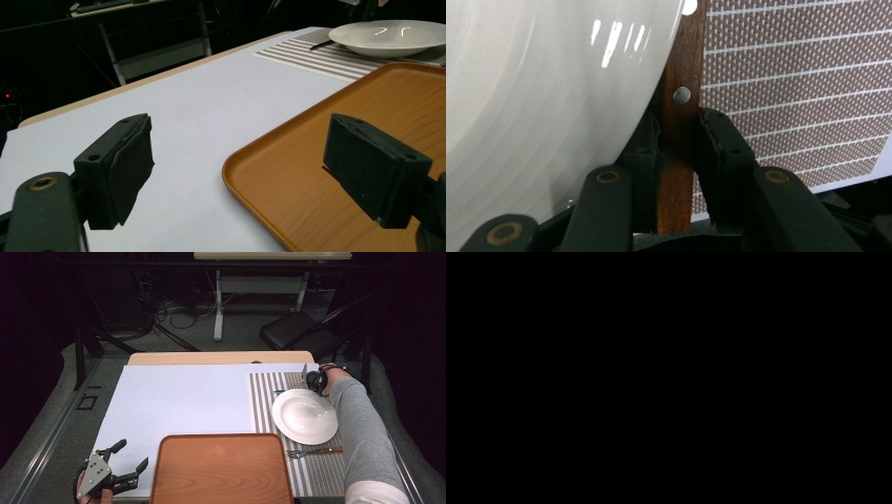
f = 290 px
Query: Point 478,95 and the striped placemat near 820,55: which of them is farther from the lens?
Result: The striped placemat near 820,55
Query: The riveted wooden handle near 678,88 and the white plate near 501,88: which of them is farther from the lens?
Result: The riveted wooden handle
Query: Point 738,92 and point 885,111: which of them is farther from the lens?
Result: Point 885,111
Query: Point 708,190 and point 845,77: which of them is farther from the lens?
Result: Point 845,77
Query: What's the camera's distance to point 717,136?
Result: 7.9 cm
